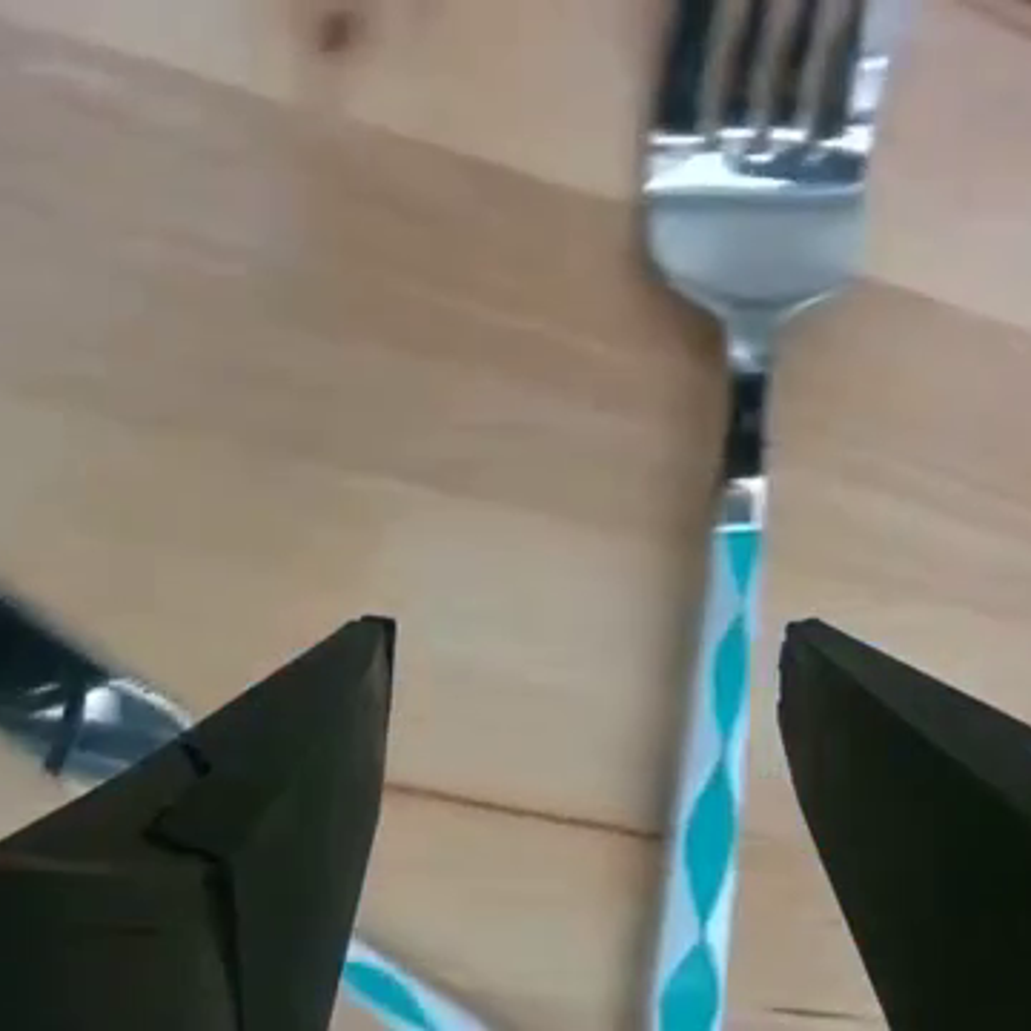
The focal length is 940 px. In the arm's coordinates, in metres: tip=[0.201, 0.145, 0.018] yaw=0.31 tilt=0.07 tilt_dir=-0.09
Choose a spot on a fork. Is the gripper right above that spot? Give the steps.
Fork: pixel (780, 61)
Going straight down, the gripper lands at: (570, 554)
Error right in the picture ≈ 0.025 m
Error up in the picture ≈ 0.067 m
Picture right, in the arm's axes = (cos(yaw), sin(yaw)) = (cos(0.31), sin(0.31)) = (0.952, 0.305)
Picture up, in the arm's axes = (-sin(yaw), cos(yaw)) = (-0.305, 0.952)
Move = error right * picture right + error up * picture up = 0.025 * (0.952, 0.305) + 0.067 * (-0.305, 0.952) = (0.003, 0.071) m
New position = tip + move = (0.201, 0.145) + (0.003, 0.071) = (0.204, 0.216) m
Length of the move = sqrt(0.003^2 + 0.071^2) = 0.071 m
Lined up (within 0.02 m)? 0.071 >= 0.02, so no
